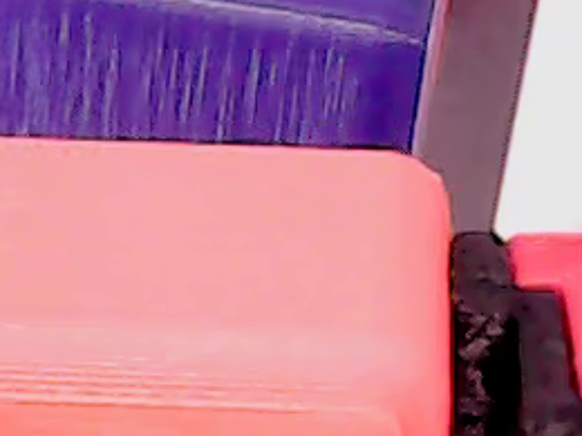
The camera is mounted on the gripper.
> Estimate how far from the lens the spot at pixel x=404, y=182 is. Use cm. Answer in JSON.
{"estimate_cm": 12}
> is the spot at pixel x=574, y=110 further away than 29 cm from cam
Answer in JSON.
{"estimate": false}
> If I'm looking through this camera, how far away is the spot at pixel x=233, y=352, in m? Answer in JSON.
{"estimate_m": 0.10}
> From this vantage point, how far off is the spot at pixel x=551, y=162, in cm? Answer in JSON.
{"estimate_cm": 21}
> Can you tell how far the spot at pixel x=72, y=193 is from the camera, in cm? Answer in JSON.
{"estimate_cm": 12}
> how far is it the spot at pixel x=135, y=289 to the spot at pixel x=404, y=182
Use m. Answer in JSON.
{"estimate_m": 0.03}
